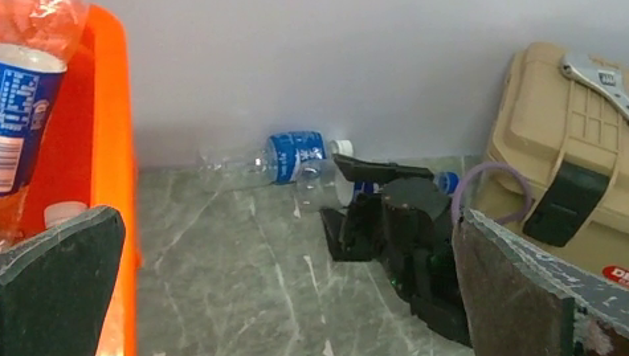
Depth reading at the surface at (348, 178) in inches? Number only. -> 26.2
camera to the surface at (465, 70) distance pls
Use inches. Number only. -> 30.3
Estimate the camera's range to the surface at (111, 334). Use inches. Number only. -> 8.3
